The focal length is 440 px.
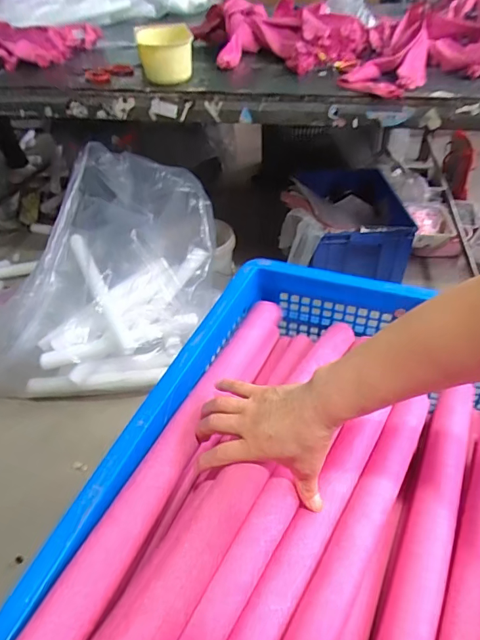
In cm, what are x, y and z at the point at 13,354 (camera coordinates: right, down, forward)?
(-61.5, 9.5, 121.3)

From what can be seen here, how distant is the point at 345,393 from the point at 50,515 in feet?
2.812

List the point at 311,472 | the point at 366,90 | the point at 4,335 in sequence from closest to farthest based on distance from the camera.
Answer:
the point at 311,472, the point at 366,90, the point at 4,335

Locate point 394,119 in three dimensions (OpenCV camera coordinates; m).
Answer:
(0.358, -0.462, 1.022)

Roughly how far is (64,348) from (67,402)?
161 mm

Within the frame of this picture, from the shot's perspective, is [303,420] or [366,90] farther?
[366,90]

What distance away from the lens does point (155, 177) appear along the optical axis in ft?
4.114

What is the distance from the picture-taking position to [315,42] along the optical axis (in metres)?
1.205

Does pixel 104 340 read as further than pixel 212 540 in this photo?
Yes

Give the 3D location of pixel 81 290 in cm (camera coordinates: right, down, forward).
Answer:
(-44.6, -8.3, 125.9)

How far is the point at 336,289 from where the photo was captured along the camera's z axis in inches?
25.32

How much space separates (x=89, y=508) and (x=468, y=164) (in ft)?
7.228

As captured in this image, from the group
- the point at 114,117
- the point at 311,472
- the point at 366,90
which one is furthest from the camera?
the point at 114,117

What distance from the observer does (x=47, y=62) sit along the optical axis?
123.3cm

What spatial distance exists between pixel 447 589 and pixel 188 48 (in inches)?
44.80

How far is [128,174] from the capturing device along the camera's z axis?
49.53 inches

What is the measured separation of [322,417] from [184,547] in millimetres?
162

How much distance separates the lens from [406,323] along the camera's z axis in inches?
14.11

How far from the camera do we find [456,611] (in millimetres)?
393

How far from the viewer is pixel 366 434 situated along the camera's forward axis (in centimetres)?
51.8

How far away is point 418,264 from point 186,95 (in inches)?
40.91

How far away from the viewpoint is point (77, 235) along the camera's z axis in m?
1.288

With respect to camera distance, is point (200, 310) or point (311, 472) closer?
point (311, 472)
